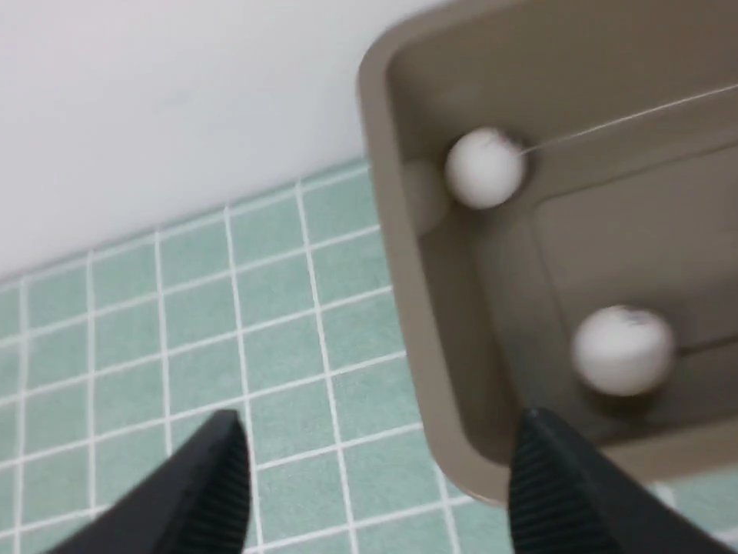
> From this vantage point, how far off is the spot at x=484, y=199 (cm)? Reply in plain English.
The spot at x=484, y=199 has a depth from the camera of 33.8 centimeters.
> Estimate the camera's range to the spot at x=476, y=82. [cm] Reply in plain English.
Looking through the camera, the spot at x=476, y=82 is about 32.3 centimeters away.
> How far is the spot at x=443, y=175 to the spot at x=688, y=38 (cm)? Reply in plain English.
The spot at x=443, y=175 and the spot at x=688, y=38 sit about 12.5 centimeters from each other.
